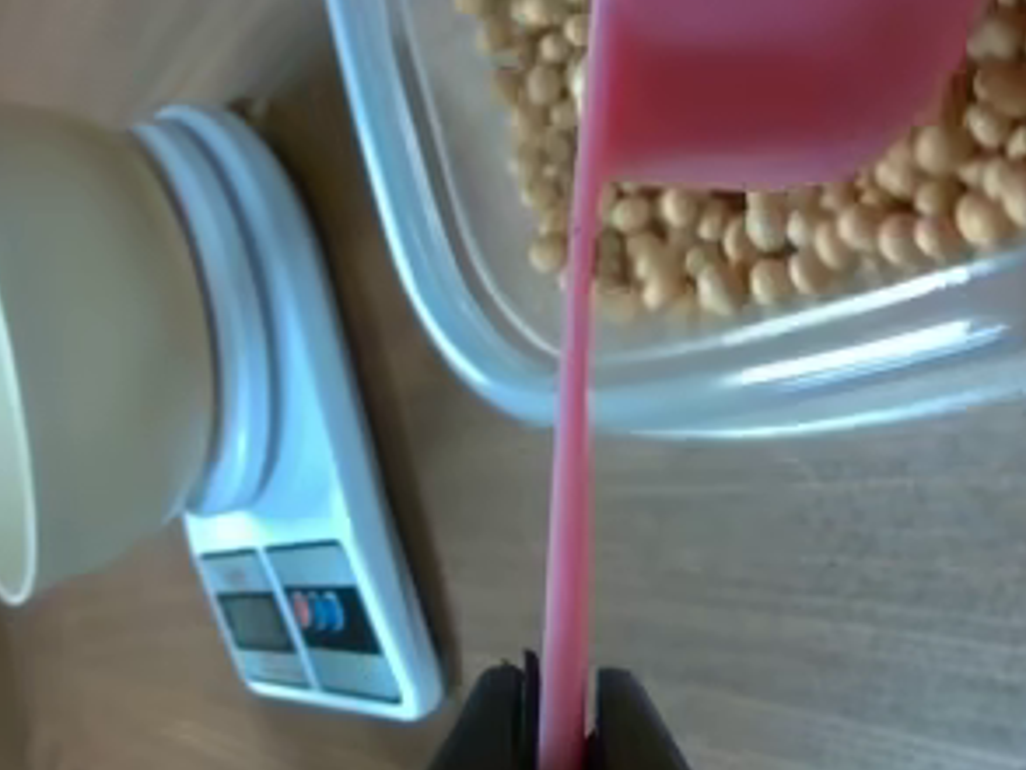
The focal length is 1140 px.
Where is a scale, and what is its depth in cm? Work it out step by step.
Location: (288, 533)
Edges: (171, 109), (343, 708)
Apparent size = sqrt((343 - 171)^2 + (708 - 109)^2) = 623 px
Physical size ≈ 21.1 cm
Depth = focal length * physical size / apparent size = 1140 * 21.1 / 623 = 38.6 cm
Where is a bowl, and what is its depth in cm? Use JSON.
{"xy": [982, 330], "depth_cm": 11.2}
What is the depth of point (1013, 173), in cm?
13.2
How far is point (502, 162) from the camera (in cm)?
18.7
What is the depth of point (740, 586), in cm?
24.5
